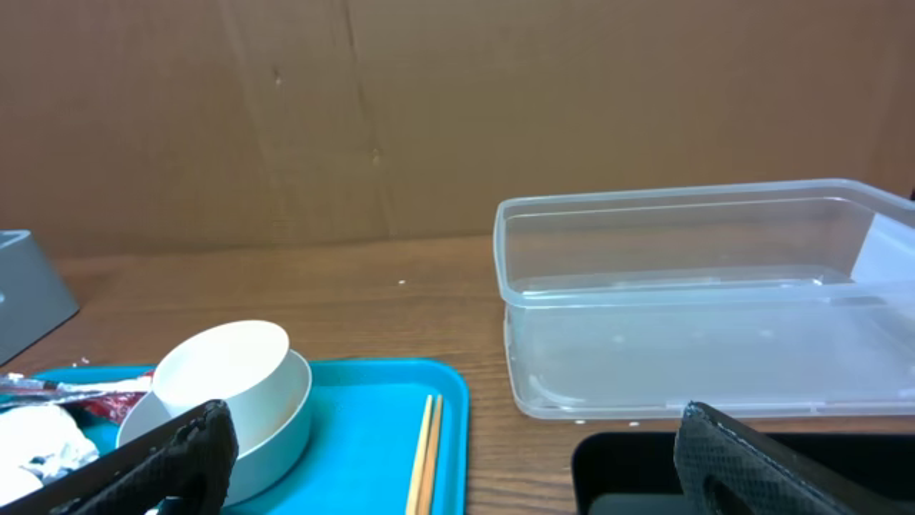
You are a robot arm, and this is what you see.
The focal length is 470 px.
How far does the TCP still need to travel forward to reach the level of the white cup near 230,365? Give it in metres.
0.160
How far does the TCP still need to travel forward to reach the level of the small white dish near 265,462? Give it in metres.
0.132
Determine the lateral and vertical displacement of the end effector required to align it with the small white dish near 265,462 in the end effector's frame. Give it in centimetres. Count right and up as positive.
[-11.6, -16.2]
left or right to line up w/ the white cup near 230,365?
left
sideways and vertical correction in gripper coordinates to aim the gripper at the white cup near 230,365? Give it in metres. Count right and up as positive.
[-0.139, -0.110]
